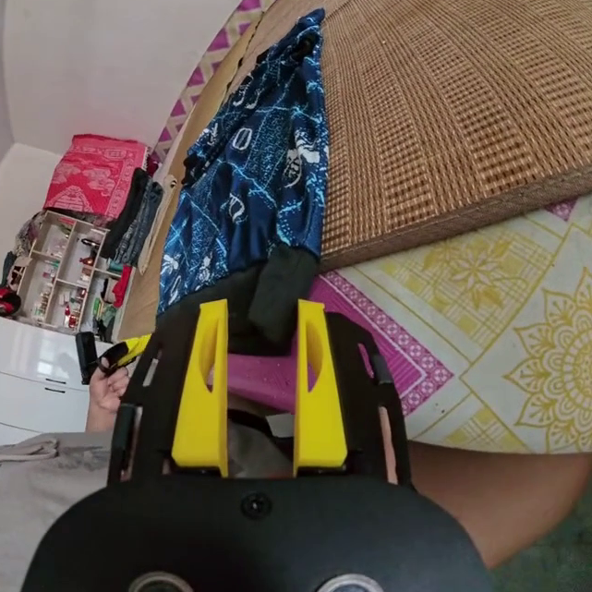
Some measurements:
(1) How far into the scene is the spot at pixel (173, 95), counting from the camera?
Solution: Approx. 72.1 in.
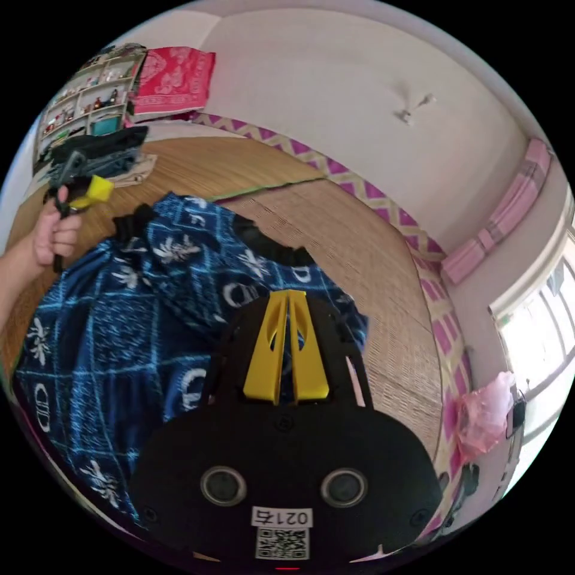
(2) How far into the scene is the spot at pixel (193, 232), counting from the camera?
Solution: Approx. 11.4 in.
